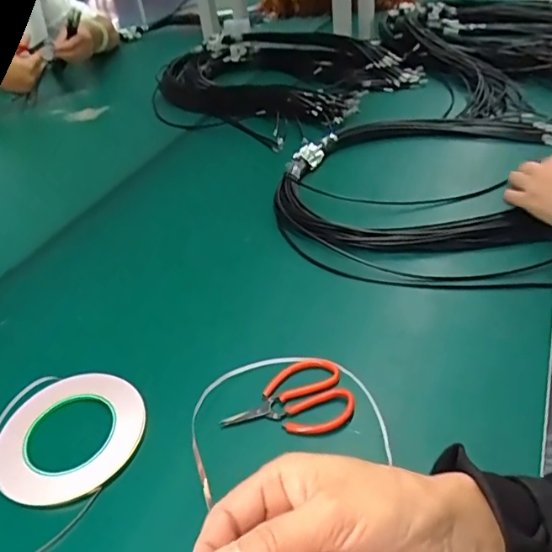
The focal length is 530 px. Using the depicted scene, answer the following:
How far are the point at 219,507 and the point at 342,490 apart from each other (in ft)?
0.199

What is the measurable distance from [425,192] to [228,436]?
532 mm

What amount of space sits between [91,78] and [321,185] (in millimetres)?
854

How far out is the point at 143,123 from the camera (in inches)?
40.59

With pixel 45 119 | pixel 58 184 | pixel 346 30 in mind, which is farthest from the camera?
pixel 346 30

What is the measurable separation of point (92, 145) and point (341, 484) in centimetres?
93.2

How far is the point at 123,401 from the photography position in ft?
1.600

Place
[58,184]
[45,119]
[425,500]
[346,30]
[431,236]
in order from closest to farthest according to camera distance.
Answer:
[425,500], [431,236], [58,184], [45,119], [346,30]

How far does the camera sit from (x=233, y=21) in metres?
1.368

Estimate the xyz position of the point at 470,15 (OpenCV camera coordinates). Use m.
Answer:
(0.427, -0.570, 1.156)

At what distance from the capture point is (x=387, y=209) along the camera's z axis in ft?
2.261

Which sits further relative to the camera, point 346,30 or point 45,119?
point 346,30

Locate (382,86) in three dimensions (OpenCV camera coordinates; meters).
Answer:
(0.206, -0.368, 1.022)

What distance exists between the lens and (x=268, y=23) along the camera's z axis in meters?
1.532

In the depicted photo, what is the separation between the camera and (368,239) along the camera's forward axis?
2.108 feet

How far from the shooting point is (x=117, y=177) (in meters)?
0.943

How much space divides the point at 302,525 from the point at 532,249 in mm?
485

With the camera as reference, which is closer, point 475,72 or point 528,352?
point 528,352

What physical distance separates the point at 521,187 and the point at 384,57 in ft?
1.773

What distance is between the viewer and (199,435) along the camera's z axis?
459mm

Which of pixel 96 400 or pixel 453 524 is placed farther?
pixel 96 400

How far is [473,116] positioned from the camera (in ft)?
2.796

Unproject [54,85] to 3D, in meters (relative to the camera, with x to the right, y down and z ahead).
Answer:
(-0.564, -0.485, 1.343)
